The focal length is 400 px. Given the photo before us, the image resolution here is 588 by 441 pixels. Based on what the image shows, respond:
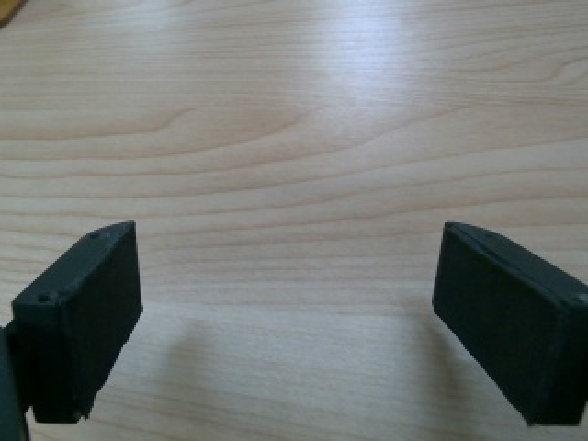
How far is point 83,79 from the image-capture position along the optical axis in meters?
0.182

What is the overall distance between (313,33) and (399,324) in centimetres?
14.2

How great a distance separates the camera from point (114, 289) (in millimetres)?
78

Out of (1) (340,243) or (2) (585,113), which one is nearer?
(1) (340,243)

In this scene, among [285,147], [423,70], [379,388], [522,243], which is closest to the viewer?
[379,388]

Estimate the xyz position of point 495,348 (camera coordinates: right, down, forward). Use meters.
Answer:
(0.037, 0.024, 0.077)

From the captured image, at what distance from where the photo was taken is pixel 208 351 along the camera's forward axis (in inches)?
4.26

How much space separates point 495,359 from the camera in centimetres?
7.7

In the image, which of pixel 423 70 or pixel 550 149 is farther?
pixel 423 70

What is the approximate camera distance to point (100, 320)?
0.071 m

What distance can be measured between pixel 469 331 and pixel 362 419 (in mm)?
35

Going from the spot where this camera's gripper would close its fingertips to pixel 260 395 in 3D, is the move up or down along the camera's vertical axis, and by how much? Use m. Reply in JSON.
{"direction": "down", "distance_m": 0.038}

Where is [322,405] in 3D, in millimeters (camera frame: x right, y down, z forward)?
(7, 46, 100)

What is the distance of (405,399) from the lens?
0.101m

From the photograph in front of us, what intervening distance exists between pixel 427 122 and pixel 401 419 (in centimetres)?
10.4

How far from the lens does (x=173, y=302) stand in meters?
0.117

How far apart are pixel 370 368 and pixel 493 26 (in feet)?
0.534

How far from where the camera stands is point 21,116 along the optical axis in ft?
0.556

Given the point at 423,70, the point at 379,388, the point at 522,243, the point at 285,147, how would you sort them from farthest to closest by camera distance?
the point at 423,70
the point at 285,147
the point at 522,243
the point at 379,388

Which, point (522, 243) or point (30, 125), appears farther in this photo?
point (30, 125)

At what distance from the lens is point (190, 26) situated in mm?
202

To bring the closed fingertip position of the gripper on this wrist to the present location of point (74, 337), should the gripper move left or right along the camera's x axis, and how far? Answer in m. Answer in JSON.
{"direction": "left", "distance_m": 0.033}

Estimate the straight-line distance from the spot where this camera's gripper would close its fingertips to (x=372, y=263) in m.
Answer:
0.028

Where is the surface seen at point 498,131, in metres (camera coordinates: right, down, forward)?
(0.072, -0.032, 0.150)

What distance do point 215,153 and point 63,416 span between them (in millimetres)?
105

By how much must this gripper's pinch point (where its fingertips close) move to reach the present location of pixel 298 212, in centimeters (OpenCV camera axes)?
(0.4, -0.9, 2.1)
